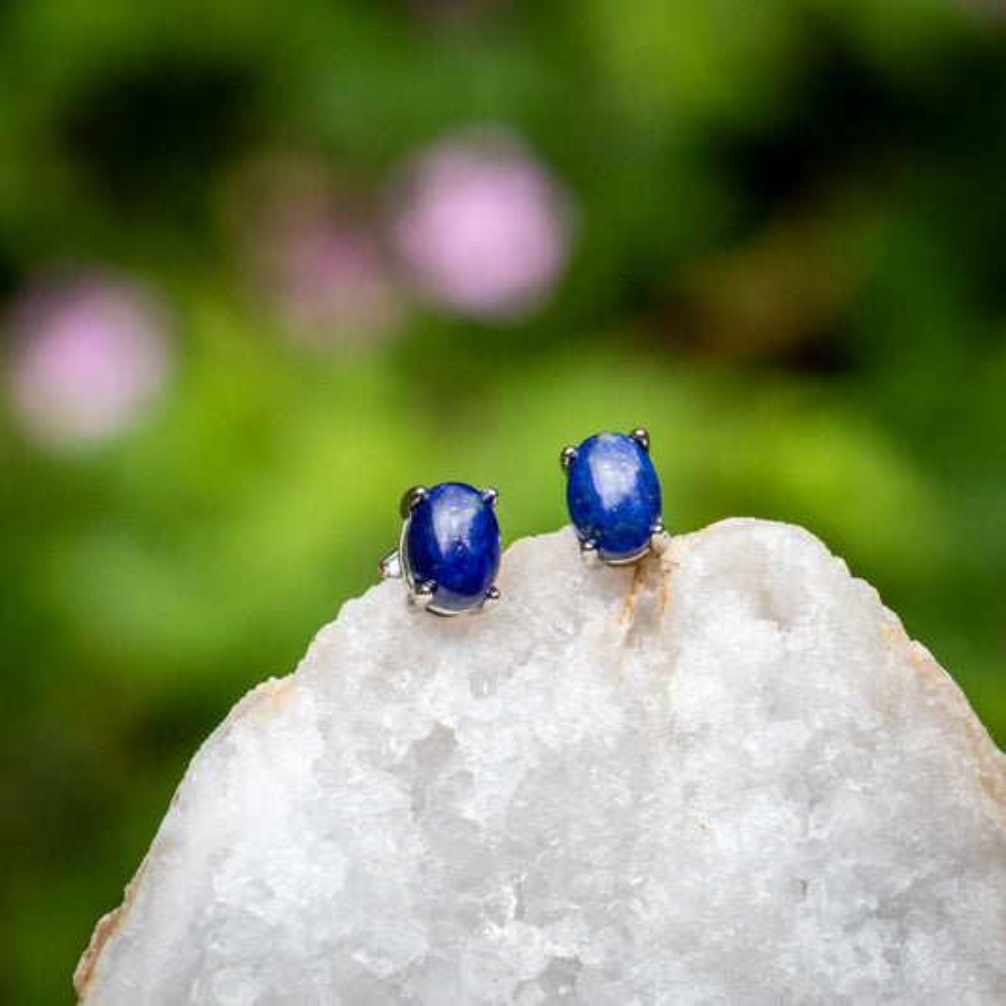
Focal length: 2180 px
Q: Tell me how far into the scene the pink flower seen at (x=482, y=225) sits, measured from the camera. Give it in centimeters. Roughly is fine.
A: 25
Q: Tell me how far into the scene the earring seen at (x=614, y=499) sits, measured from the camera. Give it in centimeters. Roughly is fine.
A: 11
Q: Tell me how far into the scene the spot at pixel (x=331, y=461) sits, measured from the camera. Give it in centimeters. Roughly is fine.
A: 23
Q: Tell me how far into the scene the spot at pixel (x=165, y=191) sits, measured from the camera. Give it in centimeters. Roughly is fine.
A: 28
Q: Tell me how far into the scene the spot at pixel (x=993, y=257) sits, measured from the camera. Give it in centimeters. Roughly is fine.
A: 26
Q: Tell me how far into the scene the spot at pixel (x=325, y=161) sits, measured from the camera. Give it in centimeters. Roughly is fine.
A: 27
